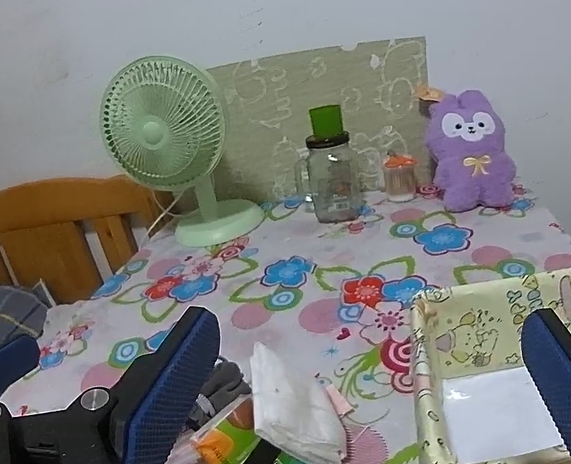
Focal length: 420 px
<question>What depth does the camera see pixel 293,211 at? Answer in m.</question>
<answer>Depth: 0.785 m.</answer>
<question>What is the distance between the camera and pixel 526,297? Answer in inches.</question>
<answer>The camera is 10.7 in from pixel 526,297.</answer>
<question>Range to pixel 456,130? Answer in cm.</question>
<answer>Approximately 63.0 cm.</answer>
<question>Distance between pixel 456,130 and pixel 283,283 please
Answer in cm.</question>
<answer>~37.6 cm</answer>
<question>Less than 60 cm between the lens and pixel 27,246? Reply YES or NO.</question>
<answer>NO</answer>
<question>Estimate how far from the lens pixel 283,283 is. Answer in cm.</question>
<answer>Depth: 54.9 cm.</answer>
